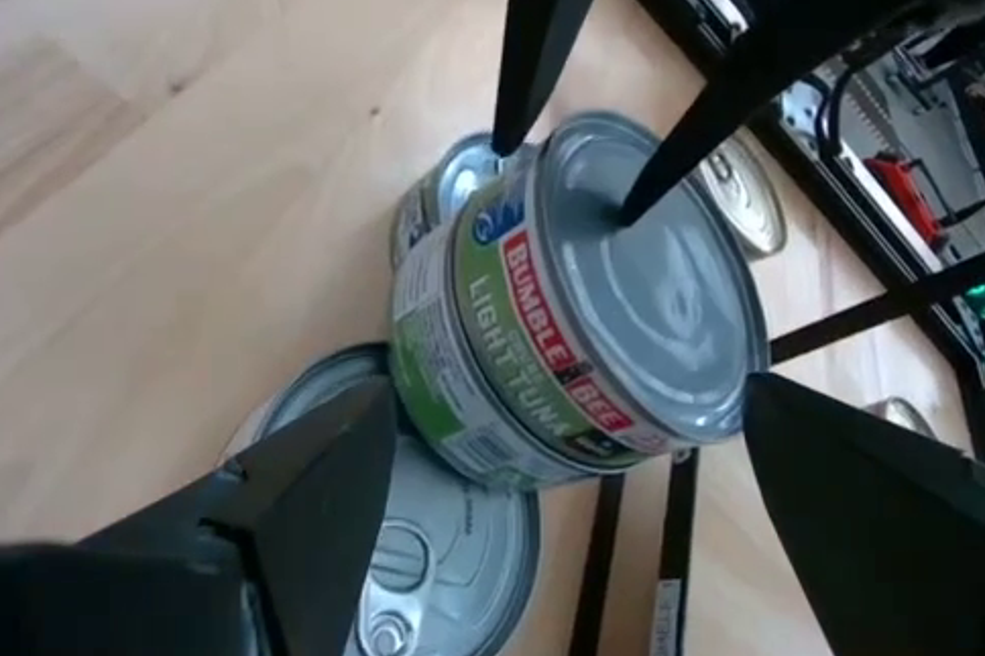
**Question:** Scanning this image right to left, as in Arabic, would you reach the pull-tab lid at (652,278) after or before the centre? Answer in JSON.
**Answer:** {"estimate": "before"}

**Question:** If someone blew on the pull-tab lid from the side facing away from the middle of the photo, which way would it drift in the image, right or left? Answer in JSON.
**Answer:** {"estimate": "left"}

